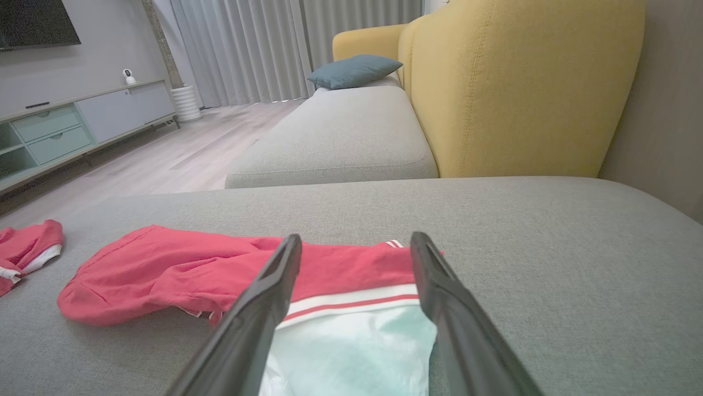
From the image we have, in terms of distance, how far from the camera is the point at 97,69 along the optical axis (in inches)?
91.40

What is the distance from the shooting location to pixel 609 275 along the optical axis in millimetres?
249

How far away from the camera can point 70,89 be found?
2.11 m

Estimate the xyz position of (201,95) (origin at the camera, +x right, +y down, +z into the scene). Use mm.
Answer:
(-2119, -1756, 3772)

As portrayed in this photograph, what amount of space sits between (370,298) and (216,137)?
2.63 metres

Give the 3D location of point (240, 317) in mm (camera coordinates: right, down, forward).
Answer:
(-29, 25, 69)

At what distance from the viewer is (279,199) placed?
1.473 ft

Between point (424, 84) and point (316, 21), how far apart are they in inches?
120.86

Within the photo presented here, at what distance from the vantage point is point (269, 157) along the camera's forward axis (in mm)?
713

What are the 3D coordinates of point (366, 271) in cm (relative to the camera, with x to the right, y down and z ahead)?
(1.2, 4.2, 21.9)

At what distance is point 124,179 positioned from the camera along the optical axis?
1750mm

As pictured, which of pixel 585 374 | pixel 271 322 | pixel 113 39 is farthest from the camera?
pixel 113 39

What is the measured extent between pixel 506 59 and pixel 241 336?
1.860 ft

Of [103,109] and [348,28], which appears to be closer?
[103,109]

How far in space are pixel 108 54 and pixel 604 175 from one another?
3.68 meters

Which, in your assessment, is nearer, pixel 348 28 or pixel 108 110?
pixel 108 110

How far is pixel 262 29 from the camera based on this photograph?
129.00 inches

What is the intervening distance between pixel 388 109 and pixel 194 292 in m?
0.95

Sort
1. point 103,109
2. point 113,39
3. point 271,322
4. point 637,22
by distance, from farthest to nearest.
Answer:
1. point 113,39
2. point 103,109
3. point 637,22
4. point 271,322

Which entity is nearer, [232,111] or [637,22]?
[637,22]

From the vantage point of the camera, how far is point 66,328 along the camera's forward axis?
26.8 centimetres

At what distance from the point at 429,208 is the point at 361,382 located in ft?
0.83

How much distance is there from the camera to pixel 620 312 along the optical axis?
0.717 feet
